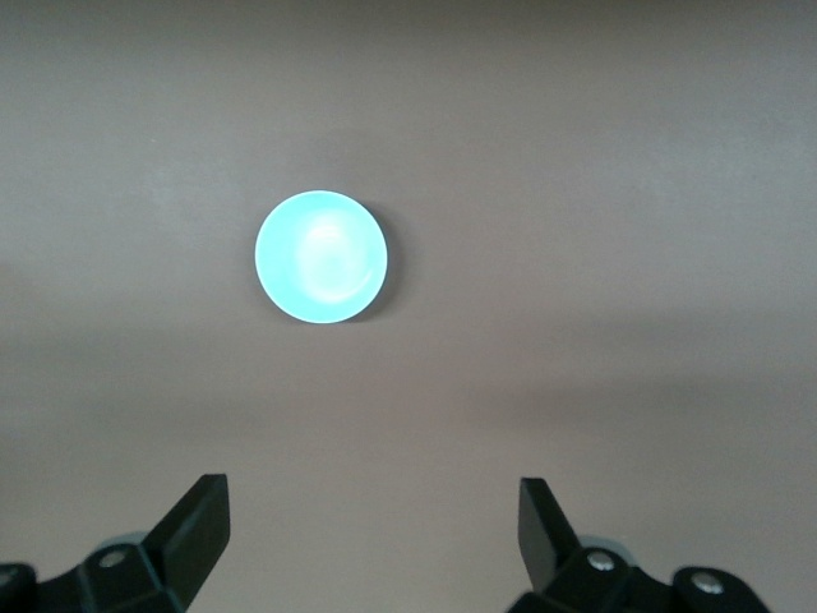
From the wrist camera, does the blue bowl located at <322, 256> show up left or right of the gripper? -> Left
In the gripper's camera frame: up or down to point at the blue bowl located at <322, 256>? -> Up
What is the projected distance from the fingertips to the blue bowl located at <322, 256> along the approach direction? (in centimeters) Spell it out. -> Thirty-three centimetres
